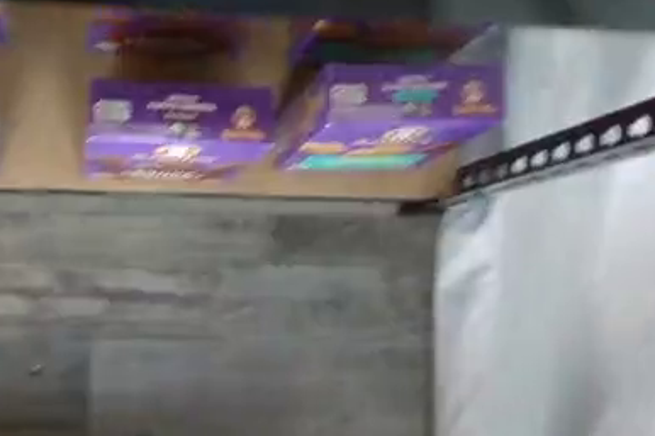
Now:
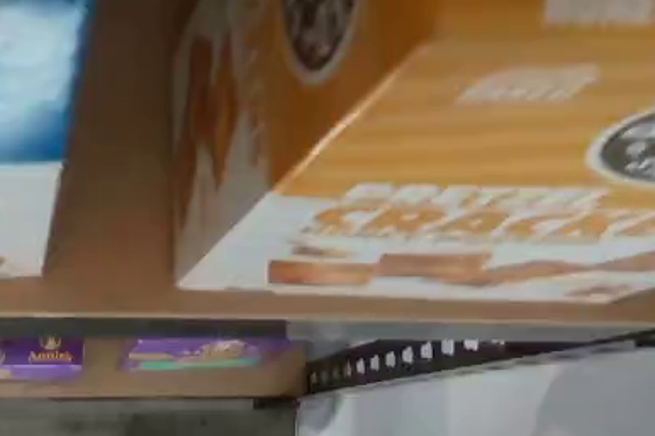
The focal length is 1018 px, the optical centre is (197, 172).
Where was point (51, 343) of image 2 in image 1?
[245, 119]
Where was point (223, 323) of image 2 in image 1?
[599, 0]
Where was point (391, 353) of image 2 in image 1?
[580, 140]
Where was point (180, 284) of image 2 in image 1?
out of view
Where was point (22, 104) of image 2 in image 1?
out of view
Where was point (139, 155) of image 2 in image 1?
out of view
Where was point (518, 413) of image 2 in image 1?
out of view
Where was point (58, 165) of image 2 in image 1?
out of view
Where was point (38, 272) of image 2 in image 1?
out of view
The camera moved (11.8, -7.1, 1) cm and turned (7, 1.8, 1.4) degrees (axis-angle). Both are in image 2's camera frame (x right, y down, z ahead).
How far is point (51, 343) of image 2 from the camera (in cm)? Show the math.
Same point in image 1: (245, 119)
Lens distortion: small
With the camera's turn undone = (245, 119) rotated by (-7, -1.8, -1.4) degrees = (213, 243)
Parallax in x = 213 - 51 = 162 px
Pixels from centre = 213 - 197 = 16 px
Depth = (focal length * move right - pixels from centre * move ahead) / parallax = (1018 * 11.8 - 16 * 1) / 162 = (12012.4 - 16) / 162 = 11996.4 / 162 = 74.1 cm
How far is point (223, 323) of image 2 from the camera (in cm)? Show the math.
Same point in image 1: (599, 0)
Lens distortion: small
With the camera's turn undone = (599, 0) rotated by (-7, -1.8, -1.4) degrees = (555, 118)
Parallax in x = 555 - 223 = 332 px
Pixels from centre = 555 - 197 = 358 px
Depth = (focal length * move right - pixels from centre * move ahead) / parallax = (1018 * 11.8 - 358 * 1) / 332 = (12012.4 - 358) / 332 = 11654.4 / 332 = 35.1 cm
